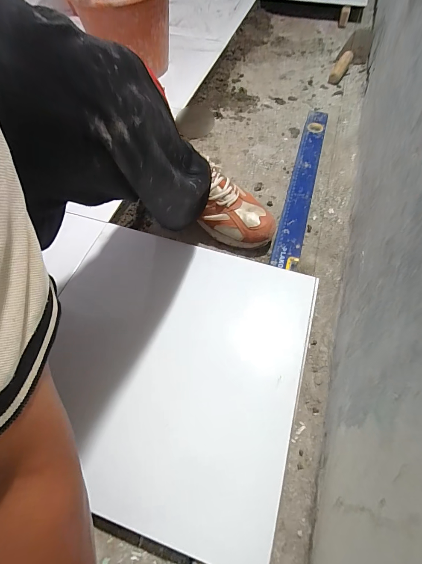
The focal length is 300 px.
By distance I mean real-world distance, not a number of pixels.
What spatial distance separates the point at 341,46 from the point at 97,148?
4.325 feet

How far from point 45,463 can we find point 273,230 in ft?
1.55

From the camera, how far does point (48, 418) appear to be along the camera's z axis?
19.2 centimetres

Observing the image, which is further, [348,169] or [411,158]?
[348,169]

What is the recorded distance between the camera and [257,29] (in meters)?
1.16

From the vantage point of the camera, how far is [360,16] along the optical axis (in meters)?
1.22

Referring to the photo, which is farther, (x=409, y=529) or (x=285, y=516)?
(x=285, y=516)

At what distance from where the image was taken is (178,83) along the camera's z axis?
0.95m

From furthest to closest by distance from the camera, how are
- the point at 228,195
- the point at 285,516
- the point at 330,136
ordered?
the point at 330,136
the point at 228,195
the point at 285,516

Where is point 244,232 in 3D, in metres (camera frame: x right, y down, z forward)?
(0.060, -0.090, 0.549)

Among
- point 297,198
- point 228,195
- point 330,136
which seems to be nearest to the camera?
point 228,195

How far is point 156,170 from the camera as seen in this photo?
257 millimetres

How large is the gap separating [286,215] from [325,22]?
3.659 ft

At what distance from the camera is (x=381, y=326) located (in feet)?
1.05

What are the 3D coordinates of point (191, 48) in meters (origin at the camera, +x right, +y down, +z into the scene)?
(-0.065, -0.781, 1.011)

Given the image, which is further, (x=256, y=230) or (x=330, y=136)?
(x=330, y=136)

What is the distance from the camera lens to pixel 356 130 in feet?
2.54

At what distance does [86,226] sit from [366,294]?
19.58 inches

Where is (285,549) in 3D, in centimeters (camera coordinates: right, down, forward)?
(8.6, 31.1, 35.1)

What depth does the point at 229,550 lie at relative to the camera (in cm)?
33.6

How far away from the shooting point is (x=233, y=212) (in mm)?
548

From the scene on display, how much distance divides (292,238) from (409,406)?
38.6cm

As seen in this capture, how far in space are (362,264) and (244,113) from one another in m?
0.62
